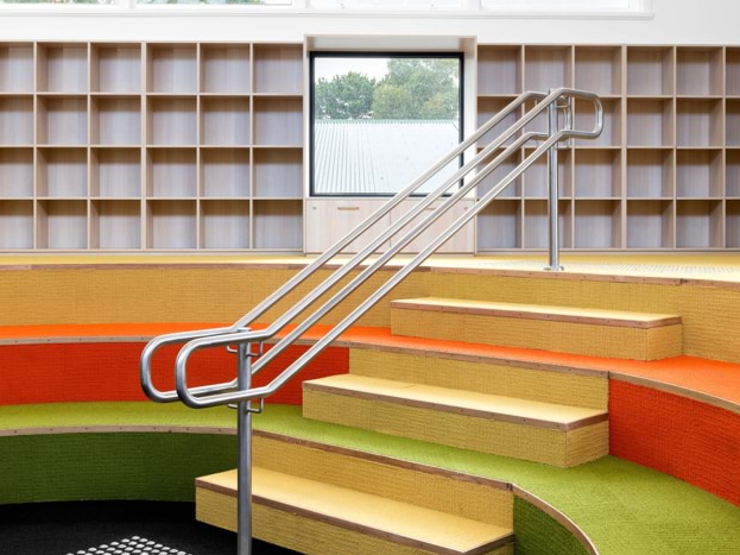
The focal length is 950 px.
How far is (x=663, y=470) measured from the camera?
117 inches

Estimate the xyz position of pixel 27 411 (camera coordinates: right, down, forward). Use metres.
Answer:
(-1.48, 0.58, 4.20)

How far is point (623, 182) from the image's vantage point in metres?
6.89

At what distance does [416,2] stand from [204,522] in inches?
193

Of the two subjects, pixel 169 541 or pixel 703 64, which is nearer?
pixel 169 541

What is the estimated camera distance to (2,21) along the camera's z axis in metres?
7.17

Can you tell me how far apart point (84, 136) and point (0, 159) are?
2.11ft

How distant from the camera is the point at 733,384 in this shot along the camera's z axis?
9.73 ft

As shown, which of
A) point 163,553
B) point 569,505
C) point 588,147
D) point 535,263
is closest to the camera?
point 569,505

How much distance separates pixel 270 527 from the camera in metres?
3.22

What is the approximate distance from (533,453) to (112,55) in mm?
5298

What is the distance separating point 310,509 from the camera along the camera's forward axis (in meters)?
3.08

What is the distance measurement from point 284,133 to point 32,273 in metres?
2.81

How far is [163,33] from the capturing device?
23.6ft

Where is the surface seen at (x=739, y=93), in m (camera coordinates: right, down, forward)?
(2.86, -1.42, 7.19)

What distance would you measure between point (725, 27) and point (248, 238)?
13.2 feet

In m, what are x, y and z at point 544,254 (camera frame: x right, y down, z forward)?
(1.25, -0.17, 6.78)

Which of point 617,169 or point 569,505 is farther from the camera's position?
point 617,169

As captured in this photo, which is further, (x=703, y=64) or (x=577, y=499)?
(x=703, y=64)

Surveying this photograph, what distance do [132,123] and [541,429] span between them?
5009 millimetres

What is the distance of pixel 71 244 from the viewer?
7.19 m

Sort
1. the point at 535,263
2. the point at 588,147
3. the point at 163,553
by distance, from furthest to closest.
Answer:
the point at 588,147 → the point at 535,263 → the point at 163,553

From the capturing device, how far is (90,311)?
487 centimetres
